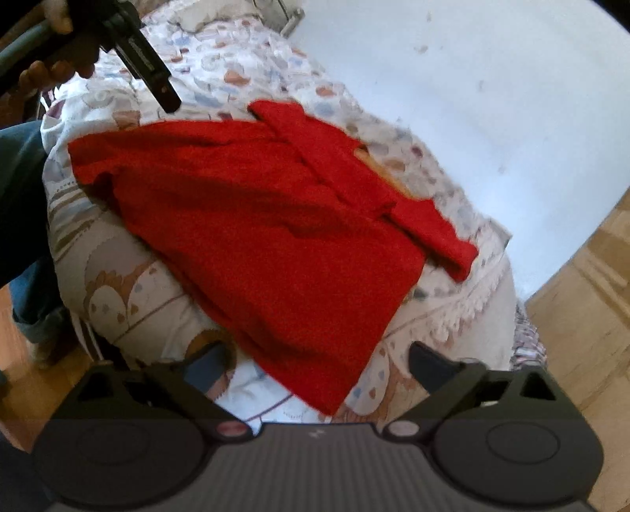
Find the distance between pixel 402,138 and the camera. No need to be exact.
Answer: That's 741 millimeters.
Checking: how far is pixel 319,332 from pixel 490,147? No need to be exact.
Answer: It's about 1582 millimeters.
which is nearer, pixel 490,147 or pixel 102,135
Answer: Looks like pixel 102,135.
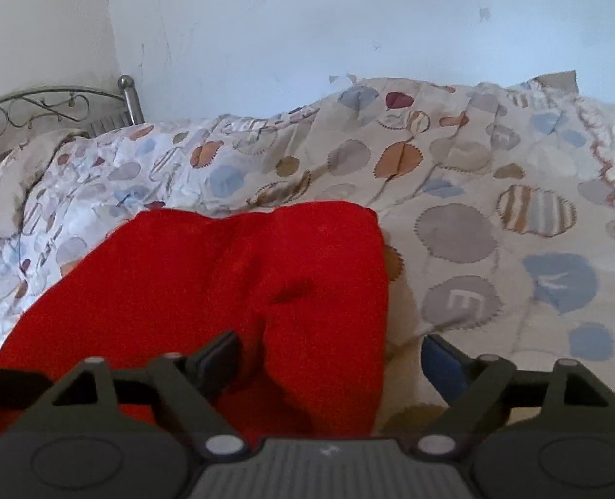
Find the distance between pixel 595,204 and the camera. No need to be exact.
Answer: That's 263 millimeters.
Checking: how far is pixel 44,86 from pixel 207,47? No need to be exact.
Answer: It's about 816 millimeters.
which is nearer, pixel 442,408 or pixel 44,86
Answer: Looks like pixel 442,408.
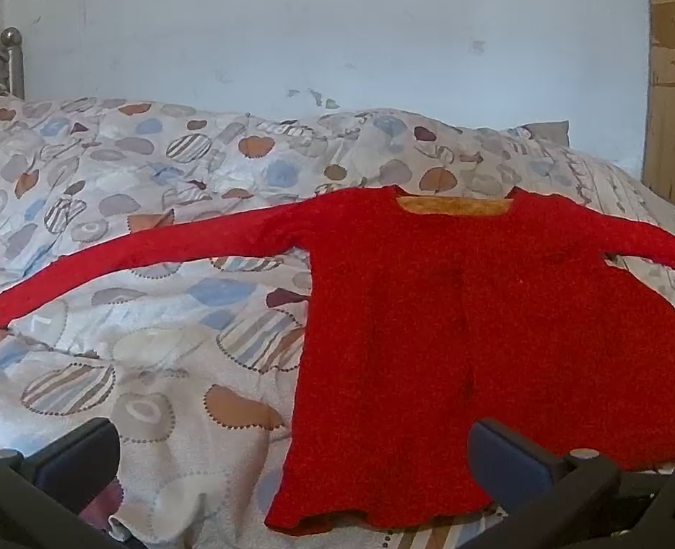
Find the distance between pixel 641,289 and the camera. No need to be exact.
Answer: That's 487 millimeters.
Checking: how far is pixel 576,420 from pixel 633,160? No need to be exact.
Answer: It's about 1703 millimeters.
which is nearer, pixel 180,303 or pixel 325,219
Answer: Looks like pixel 180,303.
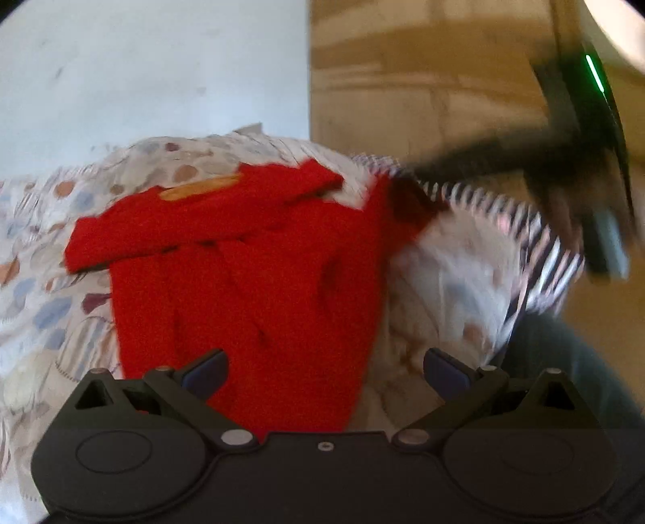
Find the distance between pixel 105,181 and the camera. No need to be exact.
Answer: That's 519 millimeters.
Checking: how far is pixel 311,180 from pixel 323,154? No need to be exact.
Answer: It's about 327 millimeters.
which is nearer, pixel 323,154 or pixel 526,223
Answer: Looks like pixel 526,223.
